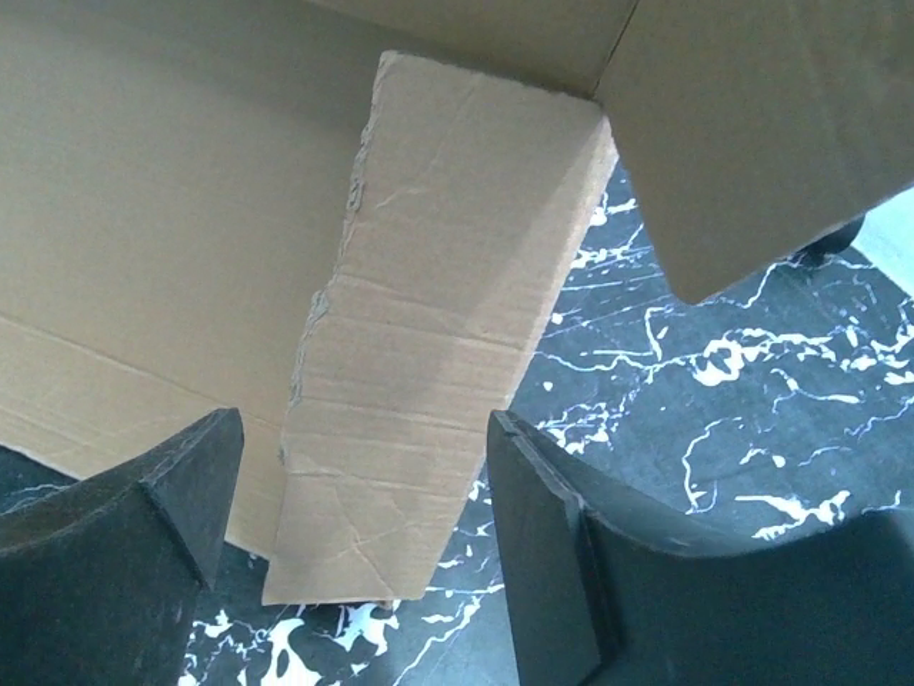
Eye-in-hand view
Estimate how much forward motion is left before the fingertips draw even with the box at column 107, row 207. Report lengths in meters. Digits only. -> 0.13
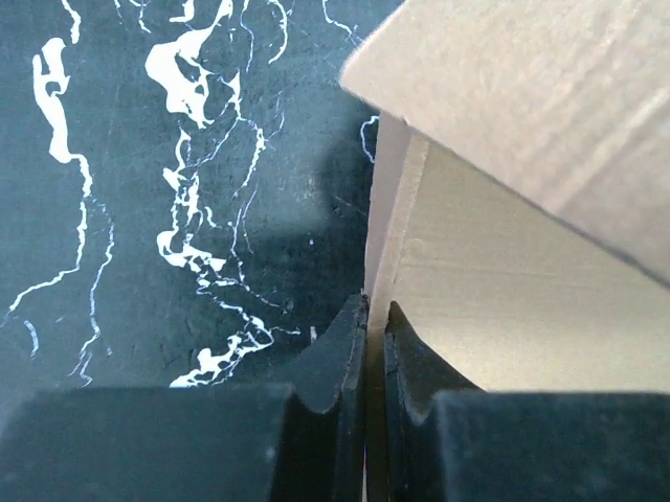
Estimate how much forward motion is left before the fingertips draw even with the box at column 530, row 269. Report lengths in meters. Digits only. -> 0.04
